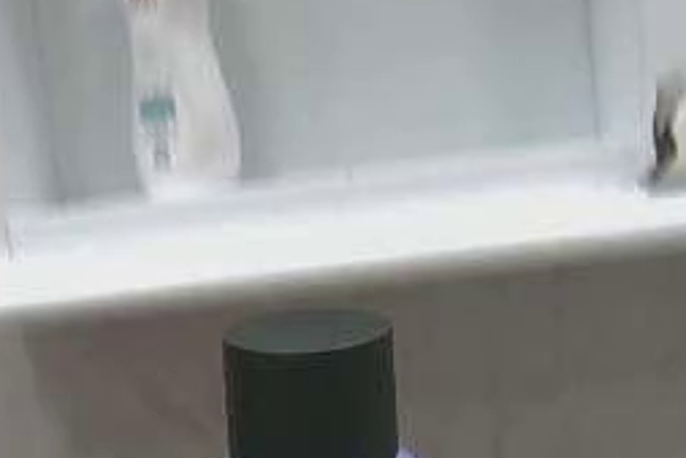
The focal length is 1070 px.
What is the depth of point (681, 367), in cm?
52.1
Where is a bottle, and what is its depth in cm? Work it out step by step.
Location: (185, 117)
Edge pixels: (127, 24), (211, 14)
Size in pixels = sqrt((211 - 127)^2 + (24 - 14)^2) = 85 px
Real size: about 3.6 cm
Depth = focal length * real size / size in pixels = 1070 * 3.6 / 85 = 45.3 cm
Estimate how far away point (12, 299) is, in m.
0.413
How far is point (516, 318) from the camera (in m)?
0.524
